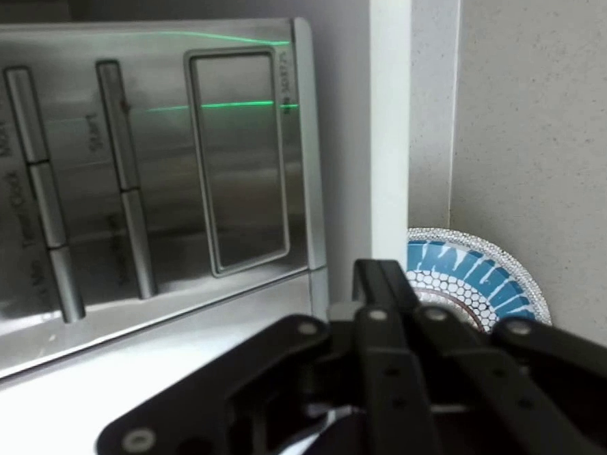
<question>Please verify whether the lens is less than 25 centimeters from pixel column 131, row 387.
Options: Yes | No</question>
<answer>Yes</answer>
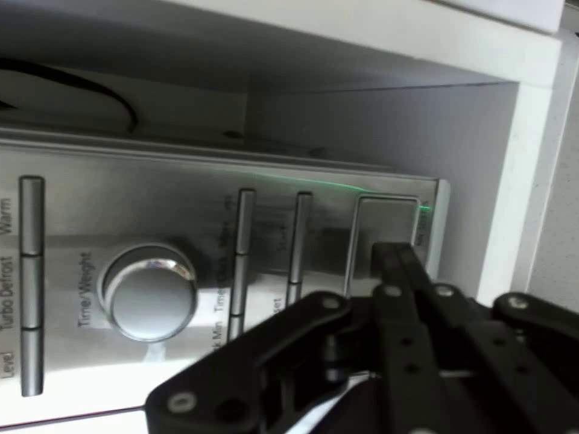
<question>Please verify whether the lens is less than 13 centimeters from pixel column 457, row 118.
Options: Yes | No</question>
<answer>No</answer>
